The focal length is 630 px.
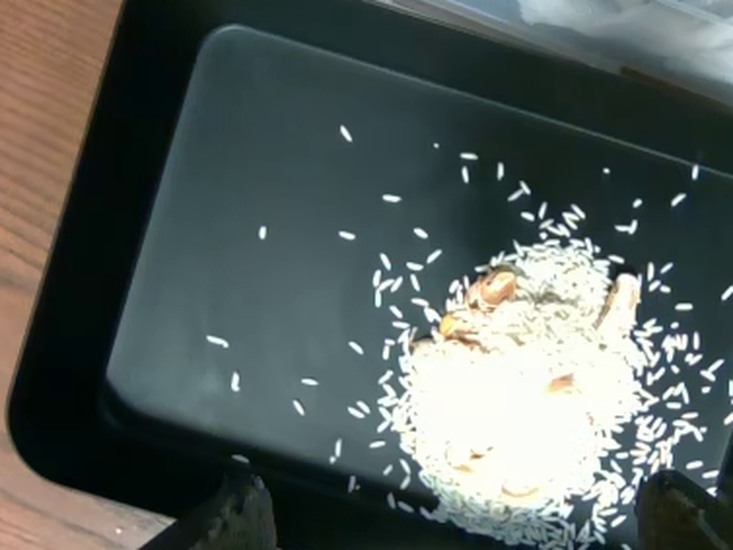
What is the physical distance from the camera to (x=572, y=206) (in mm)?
242

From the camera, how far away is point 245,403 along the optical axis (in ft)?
0.848

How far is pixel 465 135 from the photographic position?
9.71 inches

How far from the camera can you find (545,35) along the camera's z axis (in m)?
0.231

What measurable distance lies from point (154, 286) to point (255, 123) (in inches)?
2.99

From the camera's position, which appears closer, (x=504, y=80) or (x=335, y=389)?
(x=504, y=80)

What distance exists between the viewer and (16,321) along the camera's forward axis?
0.272m

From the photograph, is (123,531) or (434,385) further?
(123,531)

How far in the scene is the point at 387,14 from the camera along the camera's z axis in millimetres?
218

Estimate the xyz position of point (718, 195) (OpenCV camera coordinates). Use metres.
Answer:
(0.140, -0.032, 0.235)

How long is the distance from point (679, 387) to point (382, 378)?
0.390ft

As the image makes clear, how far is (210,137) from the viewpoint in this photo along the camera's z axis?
0.258 meters

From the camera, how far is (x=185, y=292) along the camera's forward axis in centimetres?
26.1

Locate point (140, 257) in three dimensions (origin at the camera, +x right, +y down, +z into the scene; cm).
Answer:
(-8.8, -0.7, 26.3)

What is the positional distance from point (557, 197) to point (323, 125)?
9.6 centimetres

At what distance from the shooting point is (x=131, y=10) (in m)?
0.224

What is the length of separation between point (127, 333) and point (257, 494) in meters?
0.188

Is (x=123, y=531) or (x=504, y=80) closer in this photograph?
(x=504, y=80)

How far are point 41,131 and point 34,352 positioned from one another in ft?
0.309

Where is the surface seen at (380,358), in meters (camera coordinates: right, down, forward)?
(0.006, 0.033, 0.251)

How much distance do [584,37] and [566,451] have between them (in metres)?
0.158
